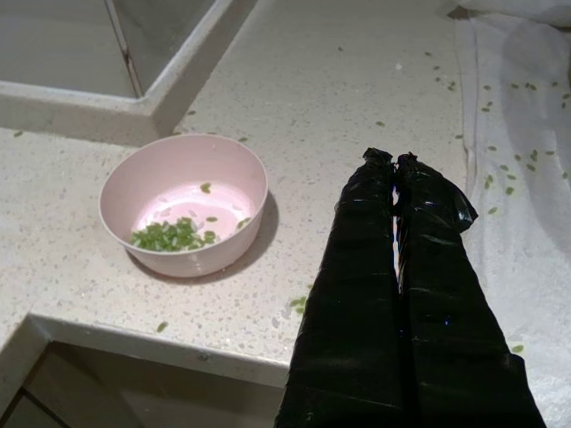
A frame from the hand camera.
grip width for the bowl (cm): 11.7
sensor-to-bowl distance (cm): 41.4
